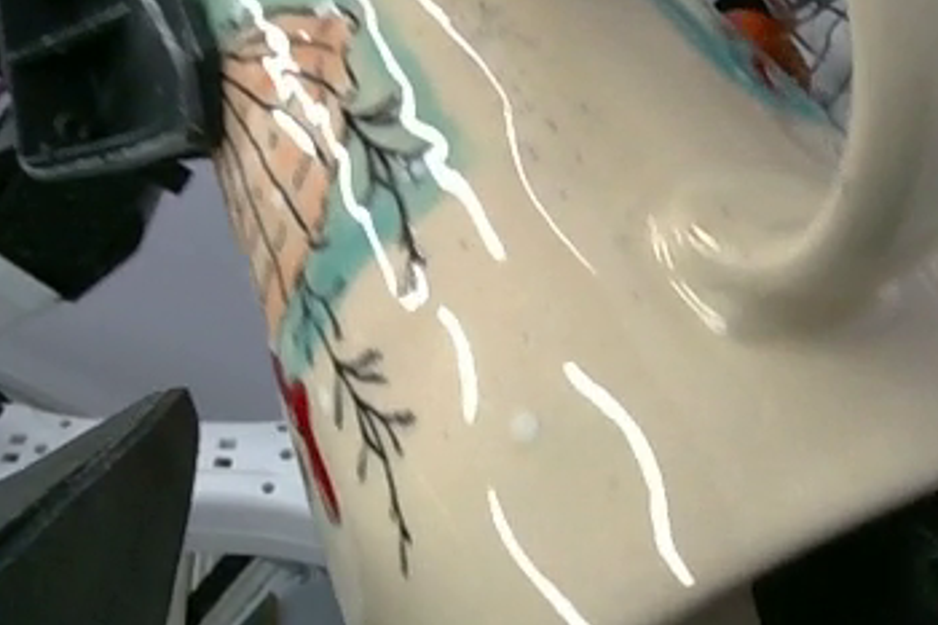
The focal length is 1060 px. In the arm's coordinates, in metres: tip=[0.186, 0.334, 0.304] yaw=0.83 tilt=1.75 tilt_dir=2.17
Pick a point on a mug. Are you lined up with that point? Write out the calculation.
Mug: pixel (623, 333)
Going straight down, the gripper lands at: (453, 398)
Gap right in the image ≈ 0.040 m
Gap up in the image ≈ -0.034 m, after correcting for the viewing angle (in raw pixels, the point is above the landing spot)
Image right, in the arm's axes = (cos(yaw), sin(yaw)) = (cos(0.83), sin(0.83)) = (0.675, 0.738)
Image up, in the arm's axes = (-sin(yaw), cos(yaw)) = (-0.738, 0.675)
Move = gap right · image right + gap up · image up = 0.040 · (0.675, 0.738) + (-0.034) · (-0.738, 0.675) = (0.052, 0.007) m
New position = tip + move = (0.186, 0.334) + (0.052, 0.007) = (0.238, 0.341) m
Distance to move = √(0.052² + 0.007²) = 0.052 m
Lined up (within 0.02 m)? 0.052 ≥ 0.02, so no
